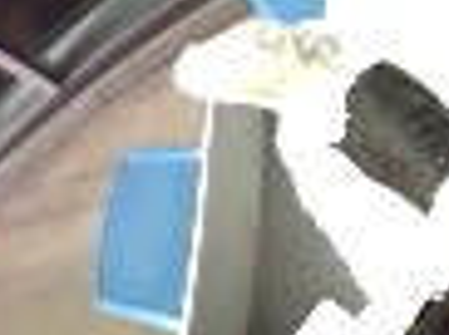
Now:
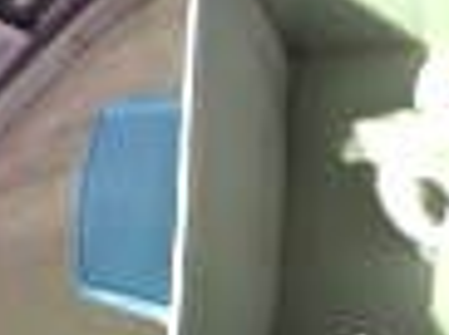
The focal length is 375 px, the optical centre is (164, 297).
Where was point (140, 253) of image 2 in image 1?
[152, 272]
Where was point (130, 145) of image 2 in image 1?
[149, 185]
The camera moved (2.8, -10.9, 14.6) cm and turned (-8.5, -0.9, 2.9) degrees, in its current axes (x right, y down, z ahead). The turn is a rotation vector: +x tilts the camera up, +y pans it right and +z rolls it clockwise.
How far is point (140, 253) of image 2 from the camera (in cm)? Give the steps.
Same point in image 1: (152, 272)
Lens distortion: small
Without the rotation = (152, 272) rotated by (8.5, 0.9, -2.9) degrees = (155, 216)
Disparity in y = 216 − 253 = -37 px
Pixels from centre = 216 − 297 = -81 px
Depth = (focal length × move down − pixels from centre × move ahead) / disparity = (375 × (-10.9) − (-81) × 14.6) / (-37) = (-4087.5 − (-1182.6)) / (-37) = -2904.9 / (-37) = 78.5 cm
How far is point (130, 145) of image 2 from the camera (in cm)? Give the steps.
Same point in image 1: (149, 185)
Lens distortion: too large to triangulate
Estimated depth ≈ 78.4 cm
